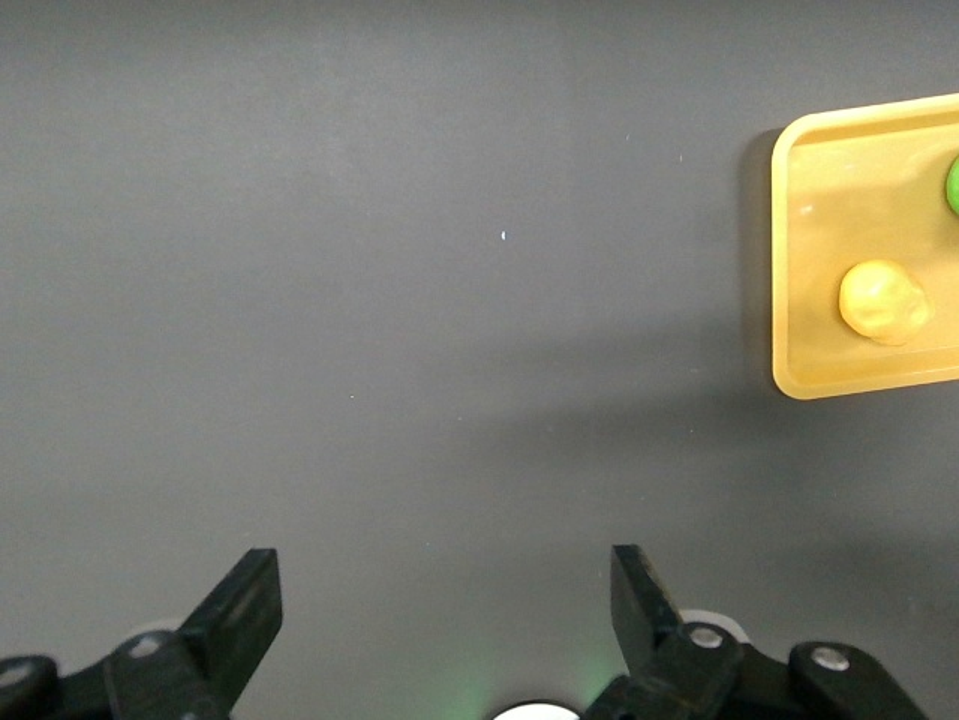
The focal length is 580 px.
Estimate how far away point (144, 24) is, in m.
0.497
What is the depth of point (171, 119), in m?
0.516
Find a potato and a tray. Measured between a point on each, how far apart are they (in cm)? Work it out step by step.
Potato: at (884, 302), depth ≈ 51.8 cm
Tray: at (794, 300), depth ≈ 56.7 cm
Gap in the image plane ≈ 5.6 cm
Depth gap = 56.7 − 51.8 = 4.9 cm
Straight-line distance = √(gap in the image plane² + depth gap²) = √(5.6² + 4.9²) = 7.4 cm
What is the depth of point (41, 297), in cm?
55.4
